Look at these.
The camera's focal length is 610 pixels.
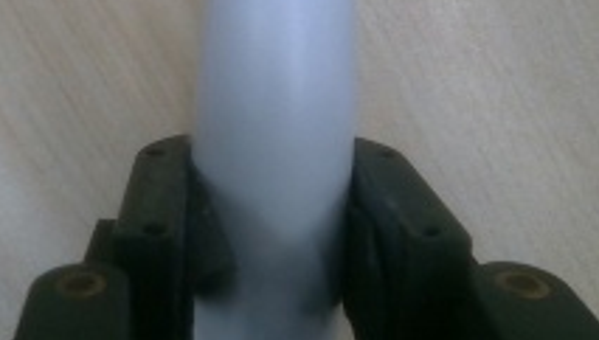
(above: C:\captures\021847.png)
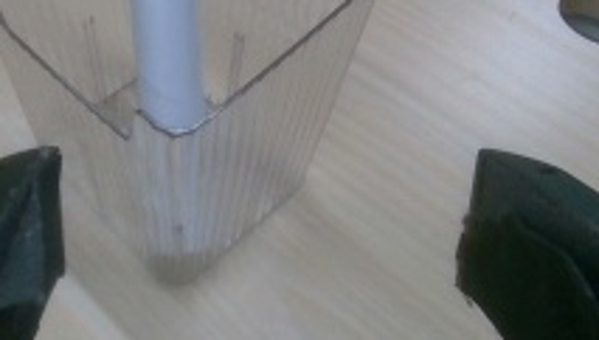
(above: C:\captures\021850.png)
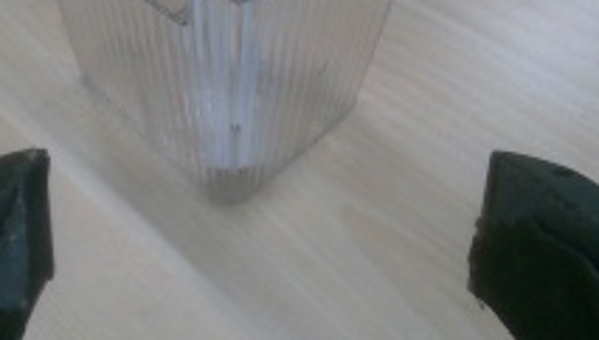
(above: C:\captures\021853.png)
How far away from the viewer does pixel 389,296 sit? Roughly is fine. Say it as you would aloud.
Twenty-three centimetres
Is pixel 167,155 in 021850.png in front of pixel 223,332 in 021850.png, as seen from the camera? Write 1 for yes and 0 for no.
1
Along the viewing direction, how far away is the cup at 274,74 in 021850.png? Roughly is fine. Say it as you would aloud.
Seventeen centimetres
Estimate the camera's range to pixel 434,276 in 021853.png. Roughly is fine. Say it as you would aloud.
Twenty-three centimetres
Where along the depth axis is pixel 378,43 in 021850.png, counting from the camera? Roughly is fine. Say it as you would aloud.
Thirty-four centimetres
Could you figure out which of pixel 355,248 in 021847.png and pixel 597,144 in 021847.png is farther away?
Pixel 597,144 in 021847.png
